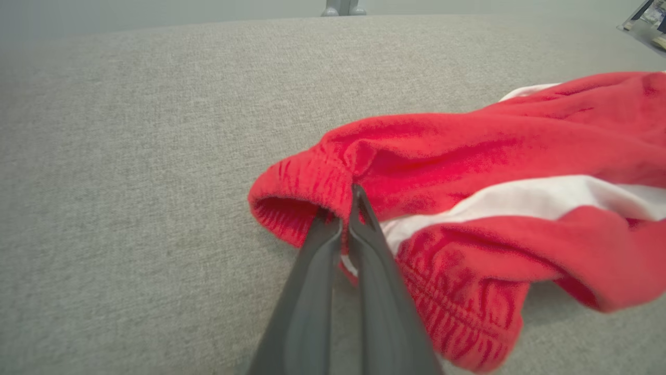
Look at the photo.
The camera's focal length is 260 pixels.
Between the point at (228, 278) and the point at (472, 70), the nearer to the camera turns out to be the point at (228, 278).
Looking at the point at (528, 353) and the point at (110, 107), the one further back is the point at (110, 107).
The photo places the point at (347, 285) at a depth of 11.3cm.
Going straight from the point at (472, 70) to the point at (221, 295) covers 25.6cm.
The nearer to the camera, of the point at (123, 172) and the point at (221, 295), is the point at (221, 295).
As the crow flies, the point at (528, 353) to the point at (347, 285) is 8.9cm.
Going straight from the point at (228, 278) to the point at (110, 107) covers 13.7cm.
